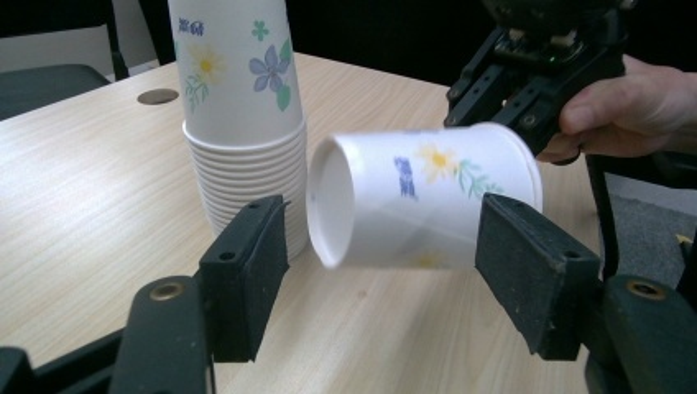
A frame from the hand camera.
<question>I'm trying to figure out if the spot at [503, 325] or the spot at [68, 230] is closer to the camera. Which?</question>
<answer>It looks like the spot at [503, 325] is nearer.</answer>
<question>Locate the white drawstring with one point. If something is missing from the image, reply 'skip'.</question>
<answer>skip</answer>
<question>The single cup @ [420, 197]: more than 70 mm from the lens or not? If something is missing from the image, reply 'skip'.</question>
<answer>yes</answer>
